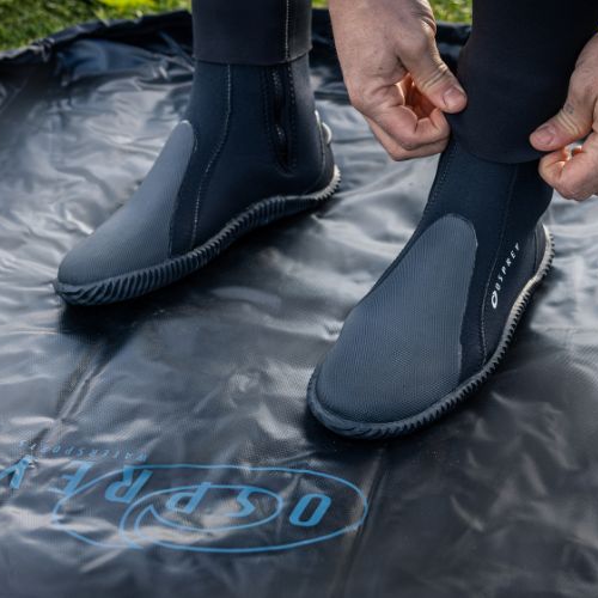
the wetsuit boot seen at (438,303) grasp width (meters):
0.1
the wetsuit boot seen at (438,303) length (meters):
0.3
